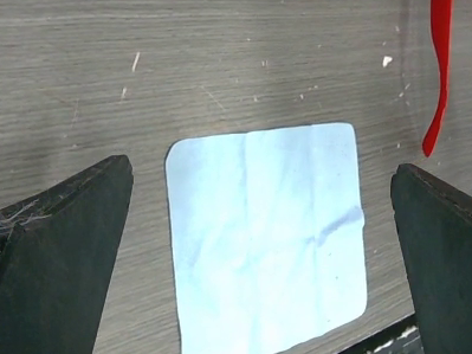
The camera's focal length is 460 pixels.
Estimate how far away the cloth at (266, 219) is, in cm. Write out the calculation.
True size ≈ 13.4 cm
Edge pixels: (259, 132), (278, 351)
Apparent size = √((278 − 259)² + (351 − 132)²) = 220 px
Distance from the camera = focal length × true size ÷ apparent size = 460 × 13.4 ÷ 220 = 28.0 cm
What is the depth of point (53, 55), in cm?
21.7
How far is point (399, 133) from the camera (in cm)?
34.3
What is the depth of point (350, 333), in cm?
31.2
